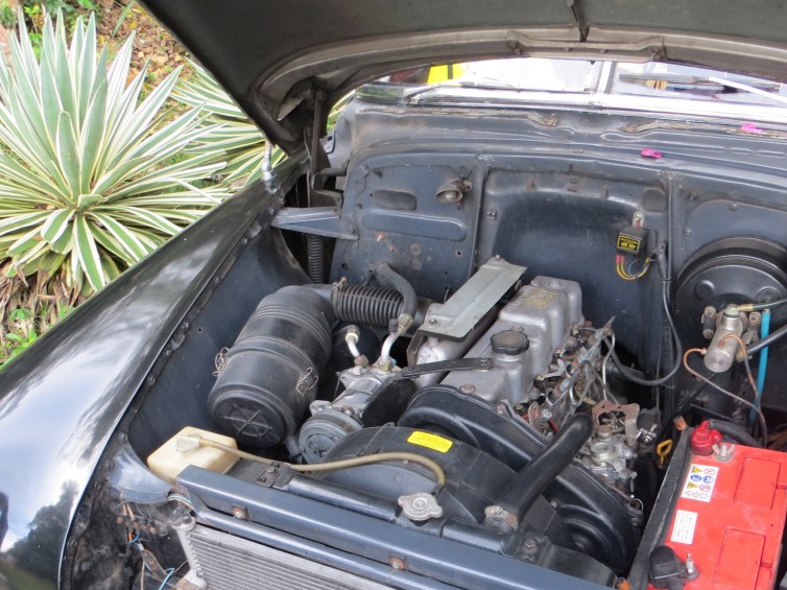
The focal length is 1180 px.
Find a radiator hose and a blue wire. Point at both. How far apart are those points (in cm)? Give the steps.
Radiator hose: at (540, 473), depth ~ 156.2 cm
Blue wire: at (762, 362), depth ~ 189.6 cm
Difference across the image ~ 41.6 cm
Depth difference = 189.6 - 156.2 = 33.4 cm
Total distance = sqrt(difference across the image**2 + depth difference**2) = sqrt(41.6**2 + 33.4**2) = 53.3 cm
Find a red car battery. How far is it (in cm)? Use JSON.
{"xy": [723, 542], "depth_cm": 157.0}
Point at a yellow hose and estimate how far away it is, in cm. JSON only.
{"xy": [337, 462], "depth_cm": 159.7}
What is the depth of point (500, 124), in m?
2.067
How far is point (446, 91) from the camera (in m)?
2.221
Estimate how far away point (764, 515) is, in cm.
159.6
